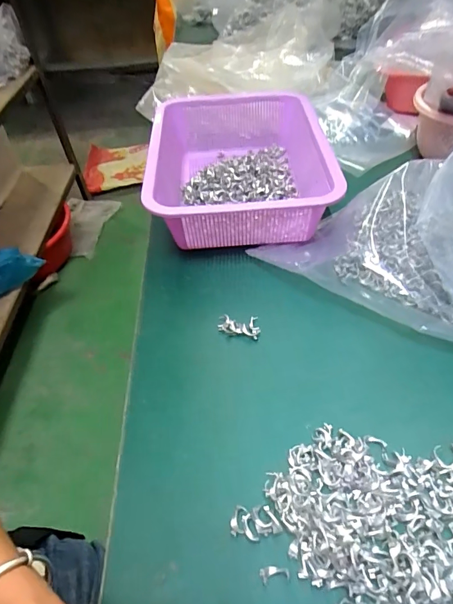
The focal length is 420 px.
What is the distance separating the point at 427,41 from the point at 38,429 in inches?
49.05

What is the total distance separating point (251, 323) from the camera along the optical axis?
16.65 inches

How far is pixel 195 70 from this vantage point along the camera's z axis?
2.246 feet

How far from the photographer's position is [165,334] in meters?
0.433

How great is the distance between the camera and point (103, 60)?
2117 mm

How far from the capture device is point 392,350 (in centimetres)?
38.9

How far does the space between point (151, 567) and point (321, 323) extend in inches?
9.85

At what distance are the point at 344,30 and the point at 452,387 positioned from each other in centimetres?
85.7

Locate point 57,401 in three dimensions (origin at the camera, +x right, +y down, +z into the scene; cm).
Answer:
(-49.5, 29.2, 122.8)

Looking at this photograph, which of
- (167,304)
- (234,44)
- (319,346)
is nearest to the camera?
(319,346)

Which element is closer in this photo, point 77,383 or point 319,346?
point 319,346

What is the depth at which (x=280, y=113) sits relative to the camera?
62.6cm

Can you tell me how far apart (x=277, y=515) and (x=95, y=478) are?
2.945 ft

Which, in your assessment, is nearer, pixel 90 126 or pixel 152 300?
pixel 152 300

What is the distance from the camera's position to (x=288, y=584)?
274mm

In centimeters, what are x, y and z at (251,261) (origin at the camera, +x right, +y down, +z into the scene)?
(2.8, -4.6, 47.6)

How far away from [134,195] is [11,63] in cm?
63.1

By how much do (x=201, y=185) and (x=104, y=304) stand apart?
98.6cm

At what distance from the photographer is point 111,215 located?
174.5cm

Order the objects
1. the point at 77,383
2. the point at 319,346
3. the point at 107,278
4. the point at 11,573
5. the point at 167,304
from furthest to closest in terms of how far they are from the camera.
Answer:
the point at 107,278
the point at 77,383
the point at 167,304
the point at 319,346
the point at 11,573

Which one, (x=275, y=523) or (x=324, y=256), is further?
(x=324, y=256)

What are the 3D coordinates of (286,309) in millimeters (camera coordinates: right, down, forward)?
(61, 8, 428)

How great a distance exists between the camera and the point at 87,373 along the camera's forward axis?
4.222ft
